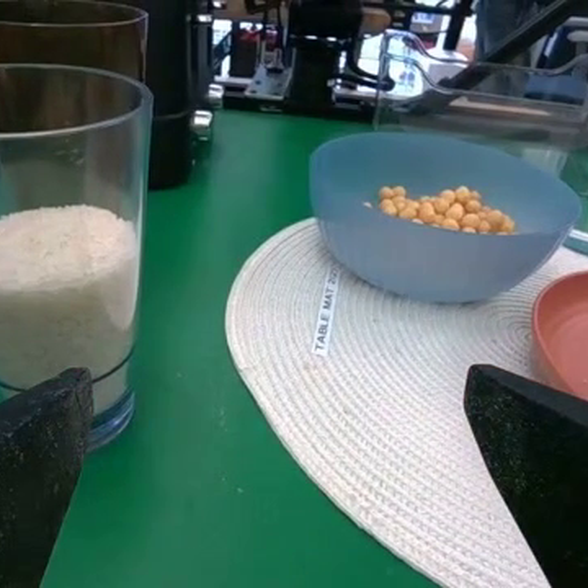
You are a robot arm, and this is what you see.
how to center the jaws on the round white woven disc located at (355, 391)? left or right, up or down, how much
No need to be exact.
2 in right, 3 in down
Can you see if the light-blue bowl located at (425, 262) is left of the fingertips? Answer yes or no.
No
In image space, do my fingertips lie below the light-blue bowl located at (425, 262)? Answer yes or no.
Yes
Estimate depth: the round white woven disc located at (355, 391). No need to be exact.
~11 in
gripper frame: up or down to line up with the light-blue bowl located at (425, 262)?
Down
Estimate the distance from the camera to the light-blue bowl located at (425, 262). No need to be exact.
~12 in
